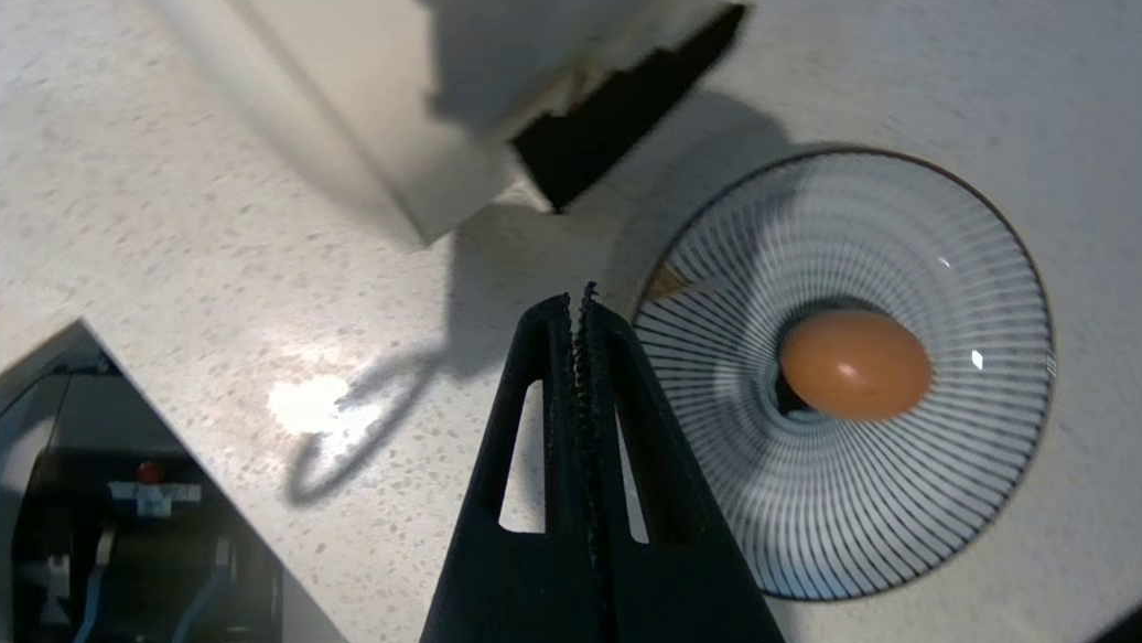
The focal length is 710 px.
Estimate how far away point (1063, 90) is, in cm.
30.5
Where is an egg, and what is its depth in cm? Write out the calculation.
Pixel: (855, 364)
Endpoints: (856, 310), (856, 419)
Size in the image = 419 − 310 = 109 px
True size ≈ 4.1 cm
Depth = focal length × true size ÷ size in the image = 710 × 4.1 ÷ 109 = 26.7 cm
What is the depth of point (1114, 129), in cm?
31.0
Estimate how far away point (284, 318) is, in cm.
28.5
